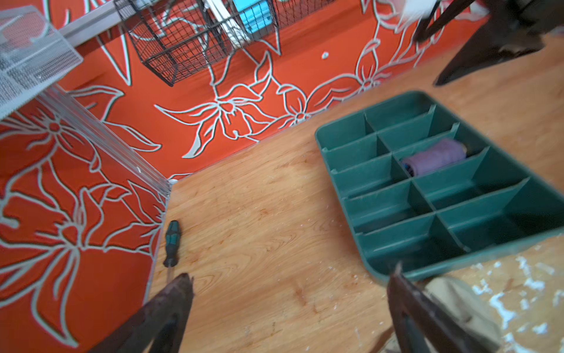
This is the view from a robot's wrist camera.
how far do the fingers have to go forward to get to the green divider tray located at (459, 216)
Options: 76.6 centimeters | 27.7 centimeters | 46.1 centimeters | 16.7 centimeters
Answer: 16.7 centimeters
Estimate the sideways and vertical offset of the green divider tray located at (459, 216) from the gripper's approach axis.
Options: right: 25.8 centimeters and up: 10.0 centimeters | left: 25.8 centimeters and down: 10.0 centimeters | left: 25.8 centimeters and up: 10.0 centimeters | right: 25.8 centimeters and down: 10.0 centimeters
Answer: right: 25.8 centimeters and down: 10.0 centimeters
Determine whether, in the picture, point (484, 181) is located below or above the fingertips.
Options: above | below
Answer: above
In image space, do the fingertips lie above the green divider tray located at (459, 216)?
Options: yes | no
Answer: no
